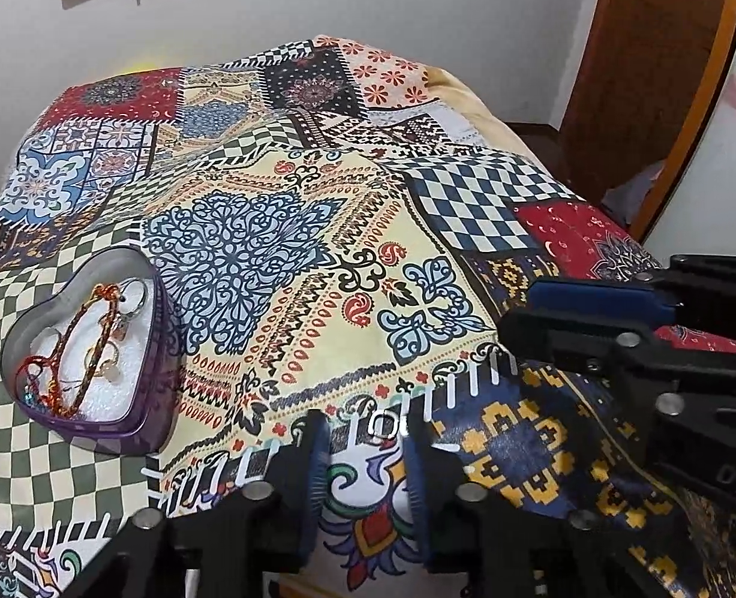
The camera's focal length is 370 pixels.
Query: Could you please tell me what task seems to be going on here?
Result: Picking up small jewelry
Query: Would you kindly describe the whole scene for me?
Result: A patterned patchwork cover is spread over what looks like a bed in a room with pale walls. An open heart-shaped container with bracelets and other small jewelry sits on the left, and dark gripper parts reach in from the bottom and right. Part of a brown wooden door or frame is visible at the upper right.
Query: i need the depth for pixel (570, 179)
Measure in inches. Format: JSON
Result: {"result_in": 63.7}
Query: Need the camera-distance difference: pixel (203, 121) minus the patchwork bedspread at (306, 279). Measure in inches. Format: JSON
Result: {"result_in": 11.5}
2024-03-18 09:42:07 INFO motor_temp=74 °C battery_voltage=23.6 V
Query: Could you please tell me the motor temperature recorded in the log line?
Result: 74 °C
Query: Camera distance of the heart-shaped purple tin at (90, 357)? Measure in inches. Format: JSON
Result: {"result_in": 5.2}
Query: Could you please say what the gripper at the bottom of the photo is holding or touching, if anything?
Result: Its jaws are on either side of a small, pale ring-like item, but it isn't clear whether they are touching it.
